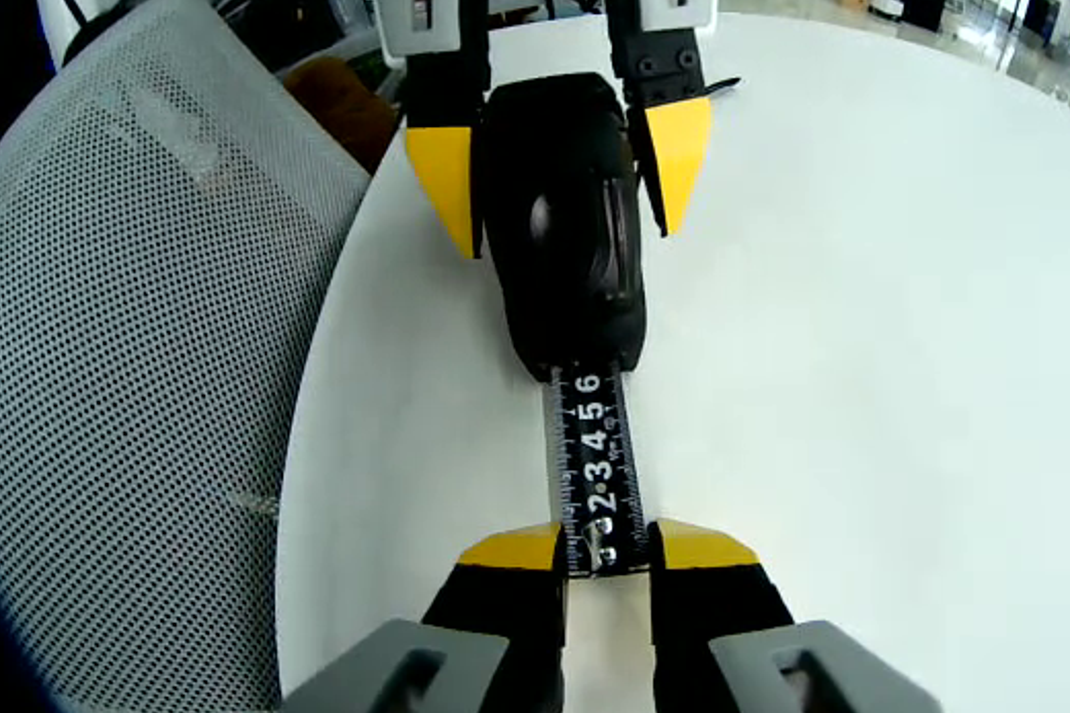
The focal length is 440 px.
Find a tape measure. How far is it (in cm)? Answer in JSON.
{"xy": [604, 524], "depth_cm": 11.2}
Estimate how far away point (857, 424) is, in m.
0.137
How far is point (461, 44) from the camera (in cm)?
10.3
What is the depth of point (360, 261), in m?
0.203
